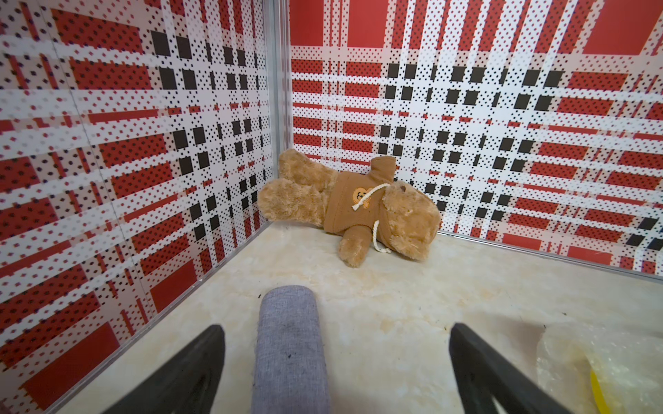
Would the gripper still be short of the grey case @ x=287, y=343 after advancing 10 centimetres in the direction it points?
no
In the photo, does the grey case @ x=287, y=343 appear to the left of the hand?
yes
